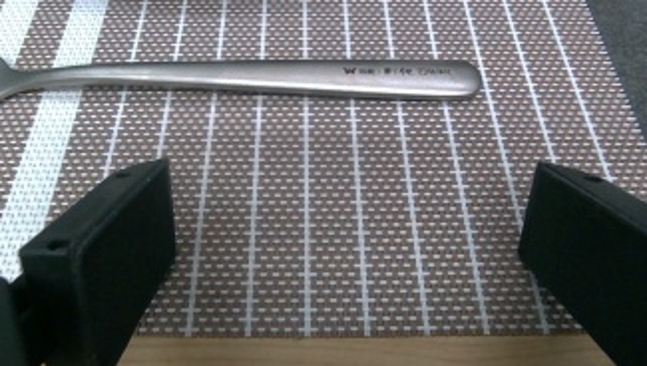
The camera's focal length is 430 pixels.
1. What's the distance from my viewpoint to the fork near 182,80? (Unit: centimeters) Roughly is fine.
12 cm.
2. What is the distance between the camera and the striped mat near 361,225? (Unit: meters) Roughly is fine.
0.11 m.
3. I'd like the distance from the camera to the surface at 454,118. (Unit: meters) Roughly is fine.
0.12 m.
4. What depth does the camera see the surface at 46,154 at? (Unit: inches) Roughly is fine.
4 in.
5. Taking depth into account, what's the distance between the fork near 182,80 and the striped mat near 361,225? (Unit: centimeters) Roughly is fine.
6 cm.
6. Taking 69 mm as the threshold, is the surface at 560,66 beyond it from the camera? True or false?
True.
